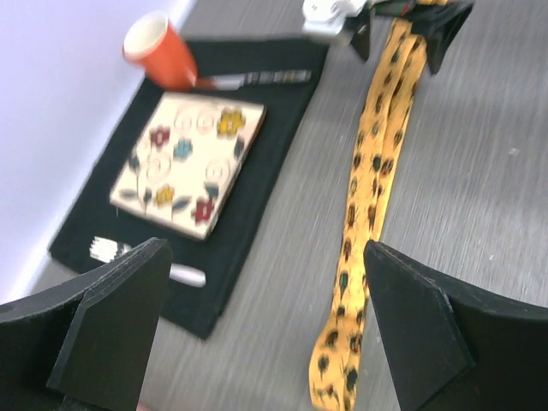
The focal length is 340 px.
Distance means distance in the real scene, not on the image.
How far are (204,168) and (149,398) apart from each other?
306mm

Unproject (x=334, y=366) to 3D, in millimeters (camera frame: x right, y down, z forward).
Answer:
(54, 145, 305)

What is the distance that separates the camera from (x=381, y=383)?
1.073ft

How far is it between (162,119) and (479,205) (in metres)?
0.47

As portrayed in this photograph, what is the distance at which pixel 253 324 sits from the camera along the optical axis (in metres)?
0.40

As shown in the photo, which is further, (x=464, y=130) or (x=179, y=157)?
(x=179, y=157)

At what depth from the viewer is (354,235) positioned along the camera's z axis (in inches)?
15.12

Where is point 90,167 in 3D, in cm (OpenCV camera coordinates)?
(-33.6, -7.3, 60.8)

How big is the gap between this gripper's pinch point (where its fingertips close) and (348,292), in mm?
240

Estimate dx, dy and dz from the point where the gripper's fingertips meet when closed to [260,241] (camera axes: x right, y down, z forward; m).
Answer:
(-0.015, 0.026, 0.283)

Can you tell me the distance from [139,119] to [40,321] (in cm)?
59.4

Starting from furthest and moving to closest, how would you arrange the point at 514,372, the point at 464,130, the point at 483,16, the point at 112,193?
the point at 112,193, the point at 483,16, the point at 464,130, the point at 514,372

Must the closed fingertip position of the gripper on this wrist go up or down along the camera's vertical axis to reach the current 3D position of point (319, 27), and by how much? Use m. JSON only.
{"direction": "up", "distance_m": 0.176}

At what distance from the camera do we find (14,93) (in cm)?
48.5

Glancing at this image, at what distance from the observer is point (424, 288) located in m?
0.09

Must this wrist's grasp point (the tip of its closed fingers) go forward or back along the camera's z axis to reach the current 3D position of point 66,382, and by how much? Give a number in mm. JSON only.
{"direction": "back", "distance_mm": 75}

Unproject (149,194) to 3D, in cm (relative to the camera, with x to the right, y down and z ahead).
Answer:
(-18.9, -1.9, 50.6)

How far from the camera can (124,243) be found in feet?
1.64

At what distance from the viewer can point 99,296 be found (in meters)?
0.09

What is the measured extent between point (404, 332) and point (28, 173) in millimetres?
612

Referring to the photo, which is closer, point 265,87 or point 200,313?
point 200,313

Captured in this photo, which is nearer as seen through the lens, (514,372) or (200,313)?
(514,372)

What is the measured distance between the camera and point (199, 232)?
17.34 inches

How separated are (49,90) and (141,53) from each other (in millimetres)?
164

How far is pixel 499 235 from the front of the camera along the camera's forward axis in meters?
0.34

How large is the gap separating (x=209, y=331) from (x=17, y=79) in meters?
0.46

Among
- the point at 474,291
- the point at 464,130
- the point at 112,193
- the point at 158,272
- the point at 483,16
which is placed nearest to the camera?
the point at 474,291
